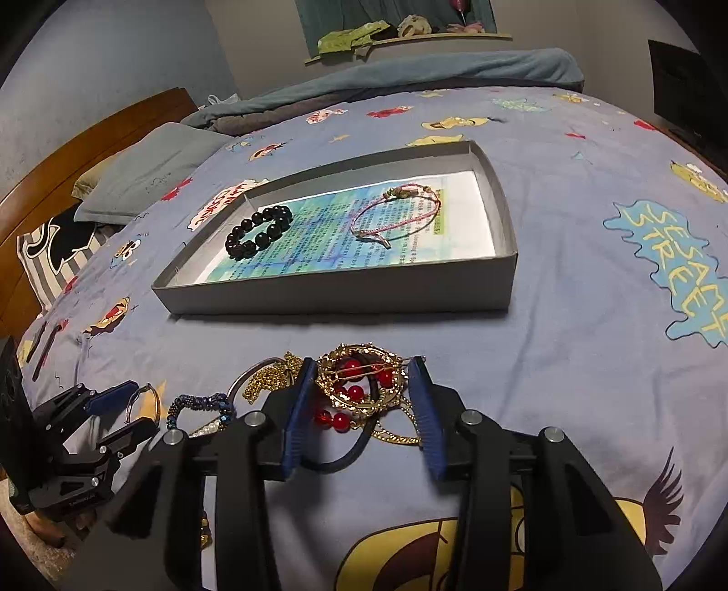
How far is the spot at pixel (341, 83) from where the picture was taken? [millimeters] The spot at pixel (341, 83) sits about 878 millimeters away.
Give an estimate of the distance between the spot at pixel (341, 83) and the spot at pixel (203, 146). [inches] Close to 24.6 inches.
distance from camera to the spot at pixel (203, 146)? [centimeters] The depth is 92.0 centimeters.
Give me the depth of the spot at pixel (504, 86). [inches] Estimated at 27.9 inches.
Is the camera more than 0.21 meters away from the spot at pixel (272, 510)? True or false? False.
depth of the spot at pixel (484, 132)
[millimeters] About 342 millimeters.
